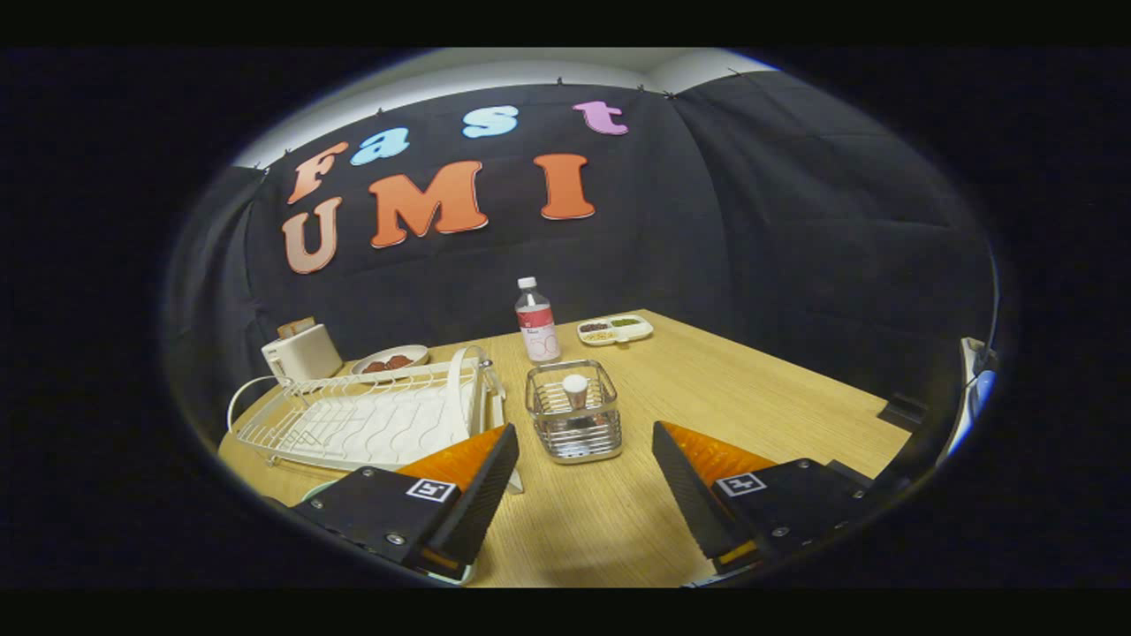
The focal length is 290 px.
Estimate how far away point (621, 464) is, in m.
0.243
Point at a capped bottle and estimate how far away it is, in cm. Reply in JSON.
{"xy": [537, 322], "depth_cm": 47.5}
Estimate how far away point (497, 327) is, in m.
0.758
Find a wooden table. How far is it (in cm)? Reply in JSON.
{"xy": [751, 415], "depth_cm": 27.2}
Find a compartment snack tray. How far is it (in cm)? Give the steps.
Position in the image: (615, 329)
Edges: (578, 335), (651, 324)
Apparent span = sqrt((651 - 578)^2 + (335 - 324)^2) = 74 px
True span ≈ 16.2 cm
Depth = focal length * true span / apparent span = 290 * 16.2 / 74 = 63.5 cm
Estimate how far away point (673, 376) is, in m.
0.406
